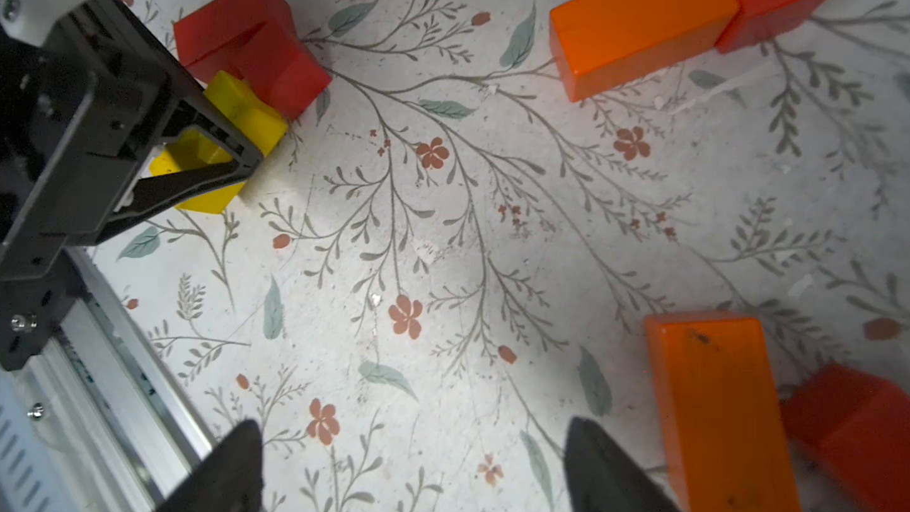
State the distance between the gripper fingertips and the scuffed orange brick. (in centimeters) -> 10.4
